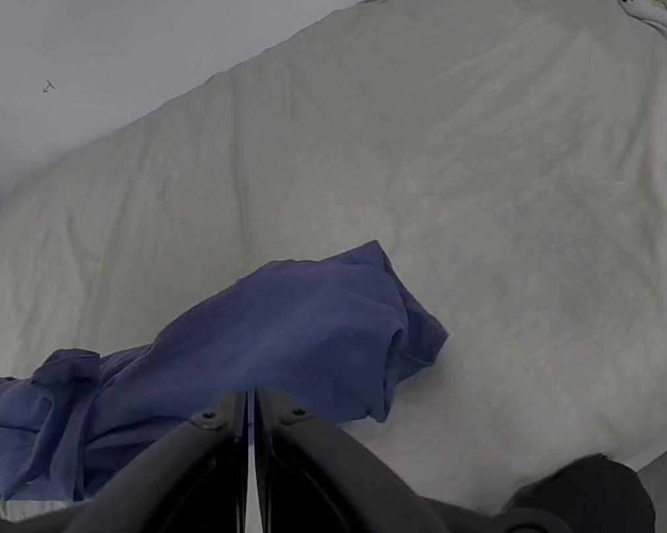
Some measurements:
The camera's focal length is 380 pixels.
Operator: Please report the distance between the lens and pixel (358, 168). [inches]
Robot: 16.2
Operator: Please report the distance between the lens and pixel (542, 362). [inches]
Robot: 8.7
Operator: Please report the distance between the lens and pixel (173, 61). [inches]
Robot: 39.9
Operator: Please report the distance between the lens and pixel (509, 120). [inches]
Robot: 15.0
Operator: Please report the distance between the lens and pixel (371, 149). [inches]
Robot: 16.8
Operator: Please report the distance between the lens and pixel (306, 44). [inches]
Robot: 33.0
